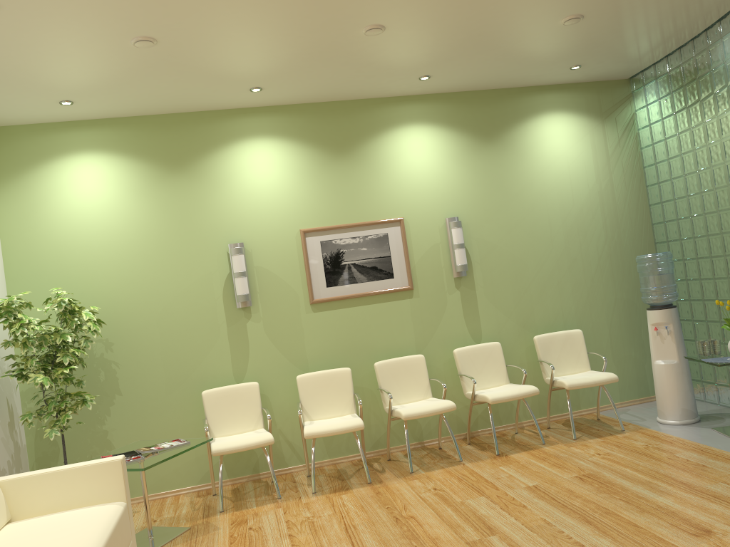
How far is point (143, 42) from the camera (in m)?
4.113
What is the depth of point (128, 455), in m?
4.358
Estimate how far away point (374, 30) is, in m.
4.437
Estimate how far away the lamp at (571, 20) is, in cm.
477.3
